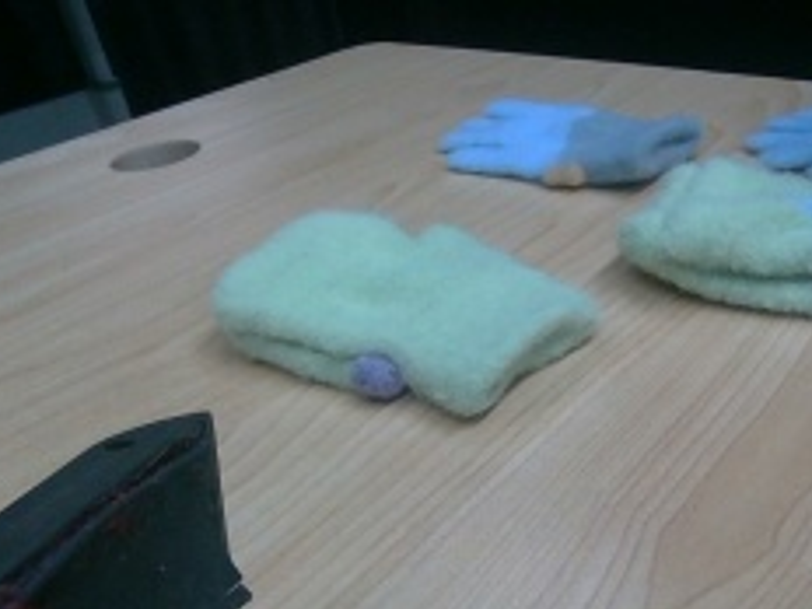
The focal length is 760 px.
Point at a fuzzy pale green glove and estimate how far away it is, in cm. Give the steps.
Position in the image: (390, 313)
Edges: (225, 275), (579, 346)
Apparent size = √((579 − 225)² + (346 − 275)²) = 361 px
Actual size ≈ 11.5 cm
Depth = focal length × actual size / apparent size = 760 × 11.5 / 361 = 24.2 cm
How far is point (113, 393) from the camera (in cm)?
23.8
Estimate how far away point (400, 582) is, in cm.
16.8
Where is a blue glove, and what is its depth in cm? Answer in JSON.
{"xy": [561, 145], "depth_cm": 35.2}
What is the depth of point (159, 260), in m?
0.315
